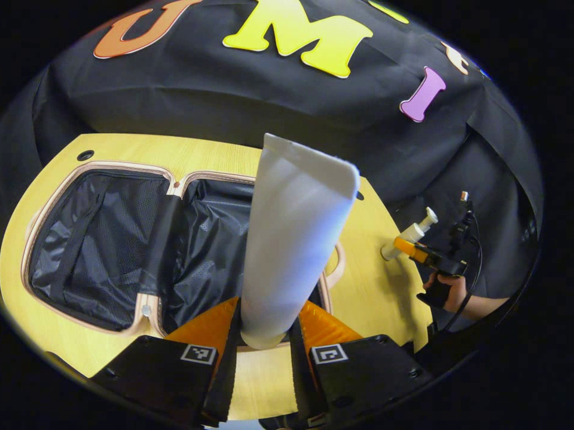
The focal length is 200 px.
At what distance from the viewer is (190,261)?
0.252 m

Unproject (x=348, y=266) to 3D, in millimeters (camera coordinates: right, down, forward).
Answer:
(134, 126, 382)

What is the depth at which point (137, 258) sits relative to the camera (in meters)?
0.205

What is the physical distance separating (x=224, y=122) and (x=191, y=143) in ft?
0.380

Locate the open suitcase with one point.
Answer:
[84, 263]

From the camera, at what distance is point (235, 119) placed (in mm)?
434

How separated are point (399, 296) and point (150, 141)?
825mm

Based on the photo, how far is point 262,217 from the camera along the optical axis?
0.251 ft

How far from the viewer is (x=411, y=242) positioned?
0.387 m

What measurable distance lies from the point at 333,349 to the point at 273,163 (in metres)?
0.097

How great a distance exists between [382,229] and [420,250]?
0.655 feet

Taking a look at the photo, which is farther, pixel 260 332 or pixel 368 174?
pixel 368 174

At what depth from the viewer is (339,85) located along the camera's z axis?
38.1cm

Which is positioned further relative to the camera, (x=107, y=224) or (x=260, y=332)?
(x=107, y=224)

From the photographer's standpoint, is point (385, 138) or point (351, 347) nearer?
point (351, 347)

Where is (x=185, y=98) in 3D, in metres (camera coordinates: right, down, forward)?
(-0.245, -0.336, 0.338)

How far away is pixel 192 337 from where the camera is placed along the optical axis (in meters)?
0.071

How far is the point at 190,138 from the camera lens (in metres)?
0.457

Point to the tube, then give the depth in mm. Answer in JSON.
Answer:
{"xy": [293, 239], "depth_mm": 67}
